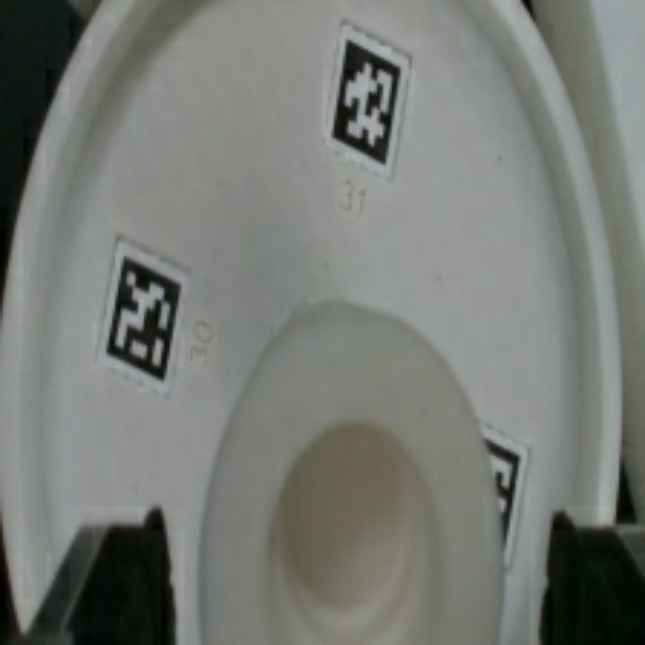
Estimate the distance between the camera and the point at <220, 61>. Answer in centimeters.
Approx. 15 cm.

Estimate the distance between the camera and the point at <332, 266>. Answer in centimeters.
Approx. 16 cm.

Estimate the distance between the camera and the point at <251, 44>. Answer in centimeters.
Approx. 16 cm.

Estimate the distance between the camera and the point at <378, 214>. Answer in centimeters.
Approx. 16 cm.

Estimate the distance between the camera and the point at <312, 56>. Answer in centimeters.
Approx. 16 cm.

